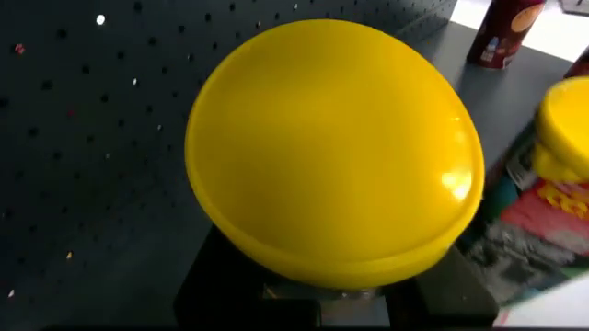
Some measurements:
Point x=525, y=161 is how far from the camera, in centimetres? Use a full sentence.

The depth at point x=525, y=161 is 14.2 centimetres.

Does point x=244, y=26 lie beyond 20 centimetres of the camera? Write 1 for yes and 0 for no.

1

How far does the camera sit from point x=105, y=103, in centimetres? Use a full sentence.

Along the camera's viewing axis, point x=105, y=103 is 24.1 centimetres out.

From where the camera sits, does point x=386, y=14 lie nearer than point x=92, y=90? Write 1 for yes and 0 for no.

0

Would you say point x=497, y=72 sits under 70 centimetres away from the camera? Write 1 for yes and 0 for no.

1

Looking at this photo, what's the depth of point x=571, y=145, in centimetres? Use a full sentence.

The z-distance from the camera to point x=571, y=145 is 11.4 centimetres.

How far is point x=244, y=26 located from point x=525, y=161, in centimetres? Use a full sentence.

The real-world distance between point x=244, y=26 and point x=525, y=161 is approximately 25.1 centimetres.

